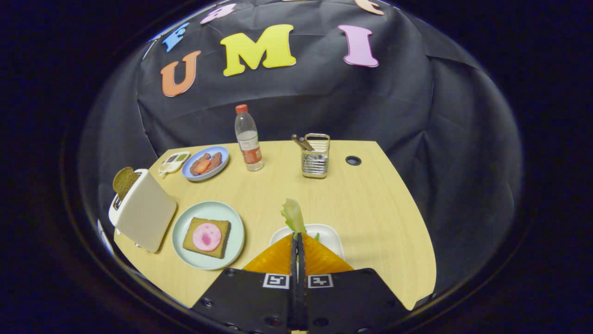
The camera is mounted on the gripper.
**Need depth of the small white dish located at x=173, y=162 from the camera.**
49.7 cm

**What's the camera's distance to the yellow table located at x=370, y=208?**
34.0 cm

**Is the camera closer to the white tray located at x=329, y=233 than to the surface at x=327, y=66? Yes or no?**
yes

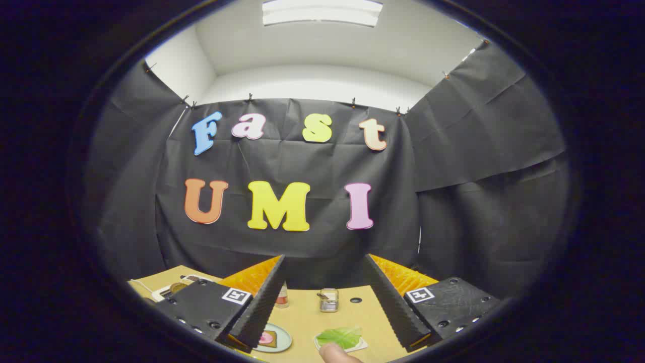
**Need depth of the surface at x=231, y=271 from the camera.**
70.6 cm

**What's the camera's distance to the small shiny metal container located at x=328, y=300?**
48.6 cm

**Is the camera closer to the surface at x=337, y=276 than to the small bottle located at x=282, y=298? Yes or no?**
no

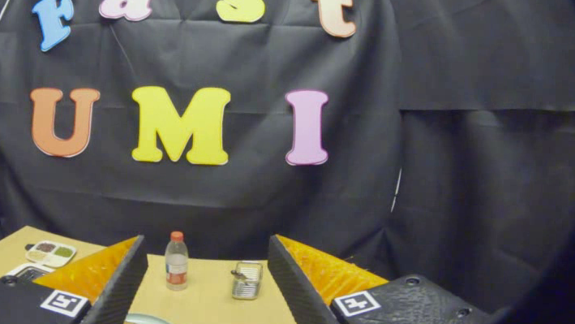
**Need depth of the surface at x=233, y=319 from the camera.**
55.0 cm

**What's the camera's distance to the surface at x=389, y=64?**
97.7 cm

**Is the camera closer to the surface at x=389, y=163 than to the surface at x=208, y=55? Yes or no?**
no

